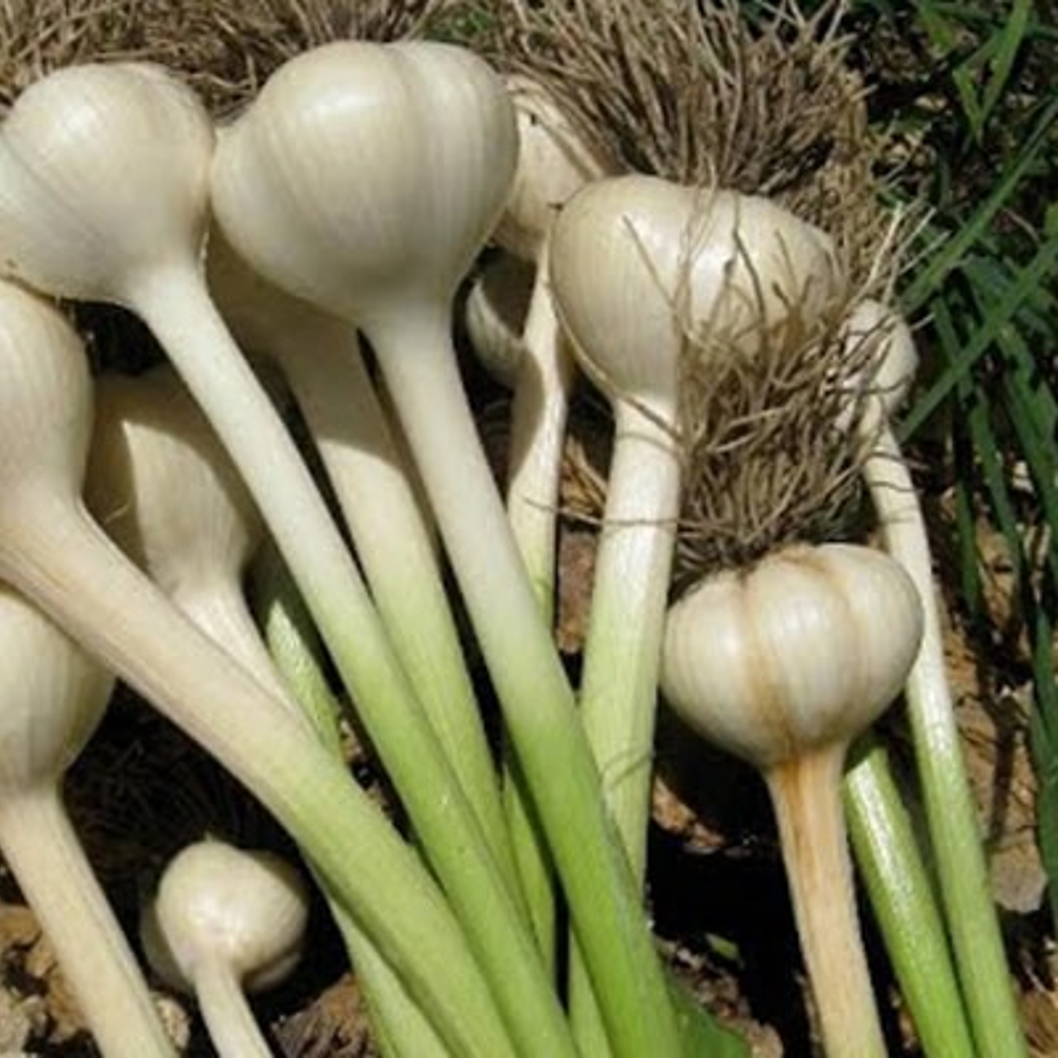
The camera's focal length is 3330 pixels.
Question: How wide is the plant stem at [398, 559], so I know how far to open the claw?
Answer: 1.4 cm

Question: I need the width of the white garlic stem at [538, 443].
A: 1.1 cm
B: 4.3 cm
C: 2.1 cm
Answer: A

